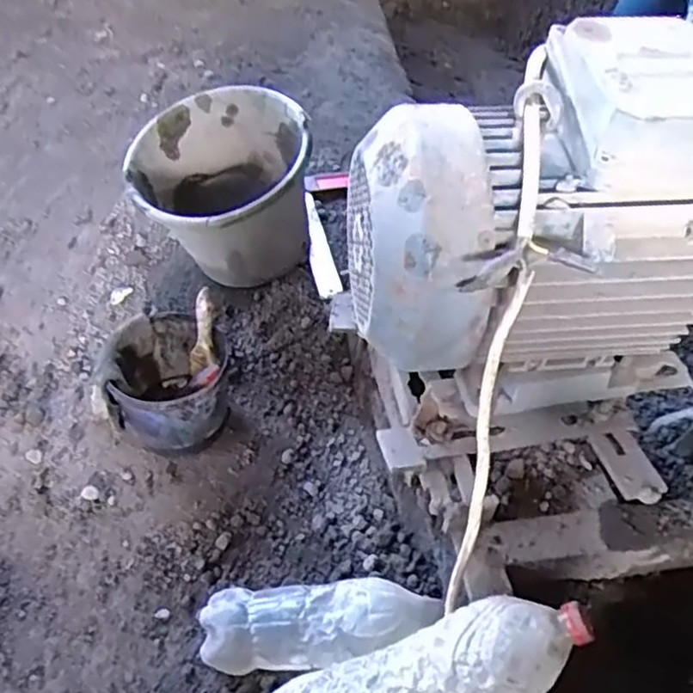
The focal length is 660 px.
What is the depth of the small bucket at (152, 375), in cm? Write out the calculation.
Edge pixels: (163, 312), (163, 456)
Actual span ~ 18.6 cm
Apparent span = 456 - 312 = 144 px
Depth = focal length * actual span / apparent span = 660 * 18.6 / 144 = 85.3 cm
